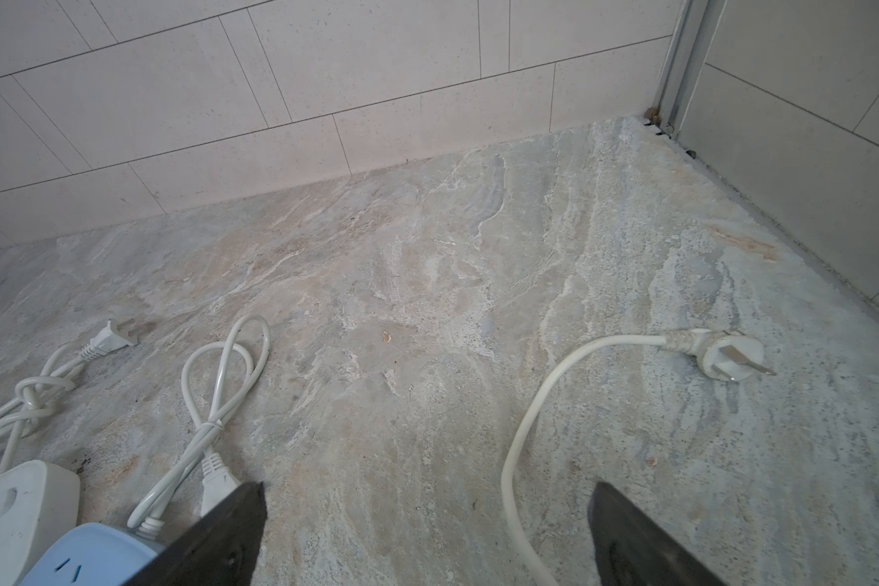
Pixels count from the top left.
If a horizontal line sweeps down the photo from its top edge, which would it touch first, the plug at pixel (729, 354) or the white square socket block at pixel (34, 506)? The plug.
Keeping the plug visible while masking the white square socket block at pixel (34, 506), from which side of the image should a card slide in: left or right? Left.
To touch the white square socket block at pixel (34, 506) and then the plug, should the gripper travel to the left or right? Right.
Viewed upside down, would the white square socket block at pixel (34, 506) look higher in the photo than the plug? Yes.
